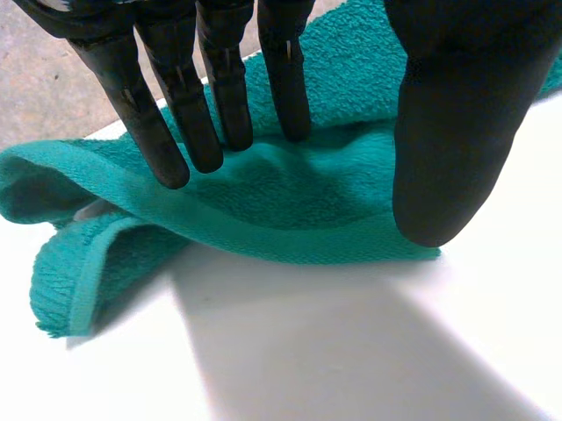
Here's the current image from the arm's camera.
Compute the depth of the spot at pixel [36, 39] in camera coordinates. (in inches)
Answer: 20.5 inches
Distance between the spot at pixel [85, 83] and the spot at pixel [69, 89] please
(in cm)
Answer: 2.6 centimeters
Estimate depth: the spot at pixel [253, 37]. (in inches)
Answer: 25.7 inches
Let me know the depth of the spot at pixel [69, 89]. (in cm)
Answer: 56.1 centimeters
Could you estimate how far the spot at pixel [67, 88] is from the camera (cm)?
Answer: 55.9 centimeters
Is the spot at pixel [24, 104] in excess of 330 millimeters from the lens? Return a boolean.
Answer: true
